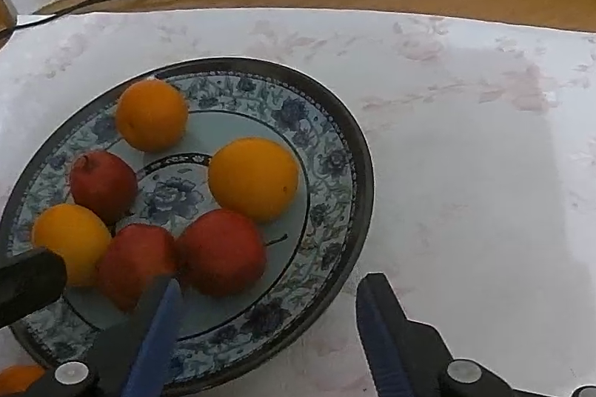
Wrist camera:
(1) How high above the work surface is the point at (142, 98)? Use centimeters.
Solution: 3.8
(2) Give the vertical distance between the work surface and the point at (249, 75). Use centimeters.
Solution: 1.7
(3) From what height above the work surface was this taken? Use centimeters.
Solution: 15.7
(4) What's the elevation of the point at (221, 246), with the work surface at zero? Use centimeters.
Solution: 3.3
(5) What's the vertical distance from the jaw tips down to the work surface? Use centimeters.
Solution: 3.8
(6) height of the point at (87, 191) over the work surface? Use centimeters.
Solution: 3.1
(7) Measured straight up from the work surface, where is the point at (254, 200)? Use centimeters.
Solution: 2.8
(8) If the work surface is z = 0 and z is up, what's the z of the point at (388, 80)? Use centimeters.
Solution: 0.0
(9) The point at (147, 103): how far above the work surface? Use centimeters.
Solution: 3.7
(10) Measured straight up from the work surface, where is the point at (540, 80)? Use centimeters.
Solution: 0.0
